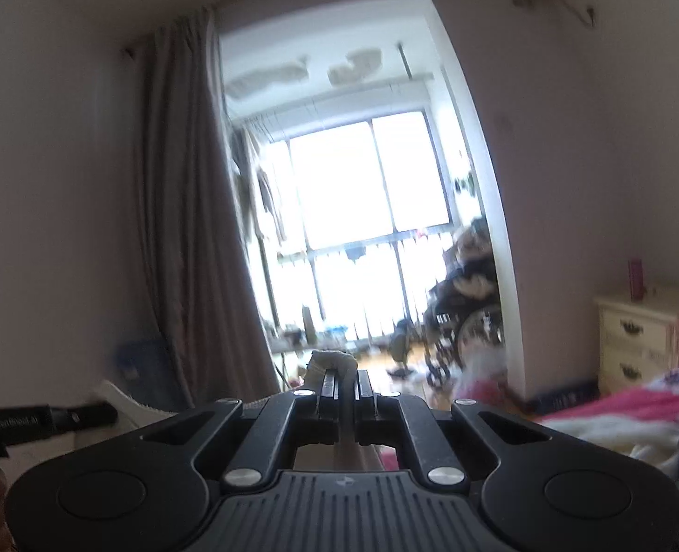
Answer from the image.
the point at x=485, y=148 compared to the point at x=369, y=151, nearer	point at x=485, y=148
the point at x=397, y=82 depth (m)	2.68
the point at x=396, y=7 camera distance (m)	1.52
